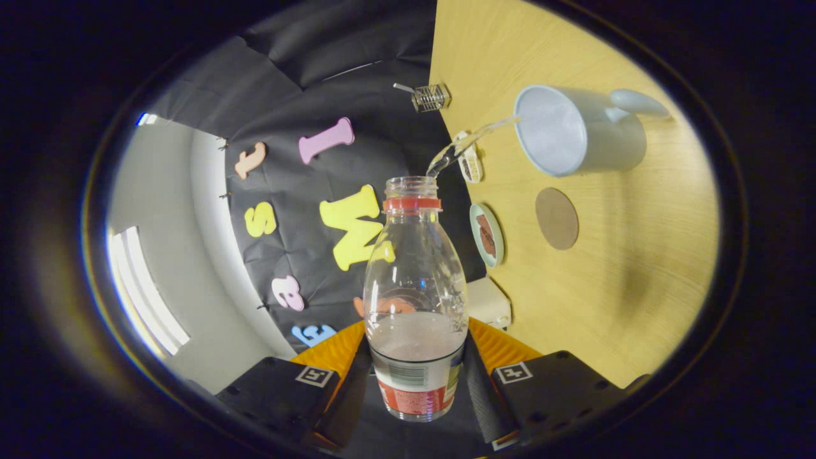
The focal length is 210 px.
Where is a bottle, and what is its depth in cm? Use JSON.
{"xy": [415, 314], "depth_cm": 9.5}
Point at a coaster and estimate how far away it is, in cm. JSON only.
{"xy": [556, 214], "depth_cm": 22.7}
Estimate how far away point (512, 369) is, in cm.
6.3
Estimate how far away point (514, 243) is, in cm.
41.0
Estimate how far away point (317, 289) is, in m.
0.96
